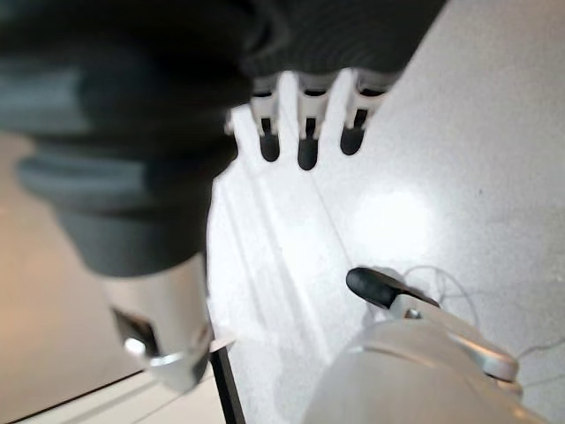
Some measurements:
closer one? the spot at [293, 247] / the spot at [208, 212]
The spot at [208, 212]

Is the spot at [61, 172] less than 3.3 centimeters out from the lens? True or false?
False

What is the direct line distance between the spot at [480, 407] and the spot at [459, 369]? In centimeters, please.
Approximately 3.7 centimeters

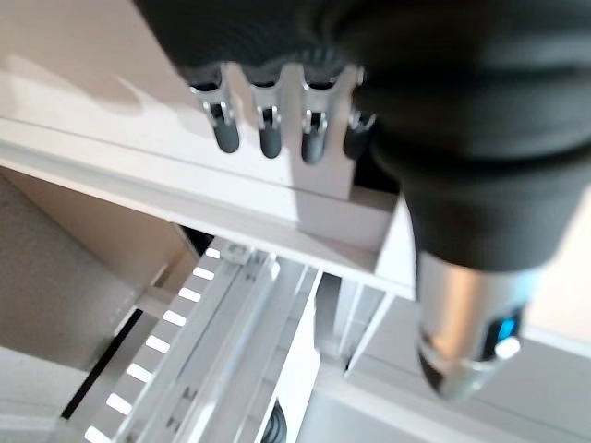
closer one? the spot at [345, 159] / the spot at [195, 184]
The spot at [345, 159]

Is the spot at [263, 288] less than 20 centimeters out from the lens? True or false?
False

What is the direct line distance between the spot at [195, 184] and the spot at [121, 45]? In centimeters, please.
Approximately 10.7 centimeters

